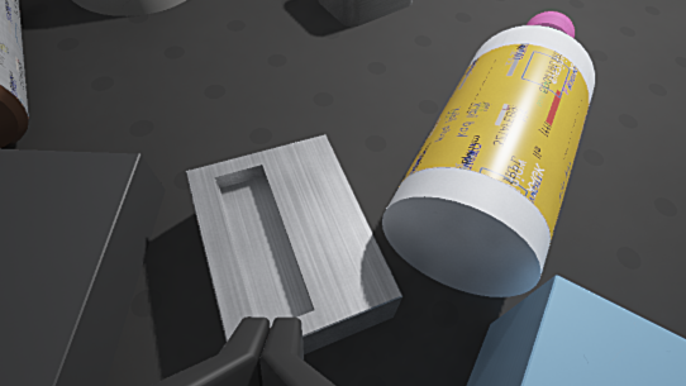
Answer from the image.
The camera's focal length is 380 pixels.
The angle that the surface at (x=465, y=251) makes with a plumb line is 0°.
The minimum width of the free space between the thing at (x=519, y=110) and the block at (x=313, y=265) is 0.006 meters.
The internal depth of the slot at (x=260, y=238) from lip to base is 0.009 meters.
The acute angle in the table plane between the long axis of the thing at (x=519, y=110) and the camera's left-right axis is 61°.
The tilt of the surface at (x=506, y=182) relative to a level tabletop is 9°.
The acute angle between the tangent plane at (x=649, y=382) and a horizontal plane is 0°.
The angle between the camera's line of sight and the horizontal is 56°.
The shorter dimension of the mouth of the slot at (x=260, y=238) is 0.021 meters.
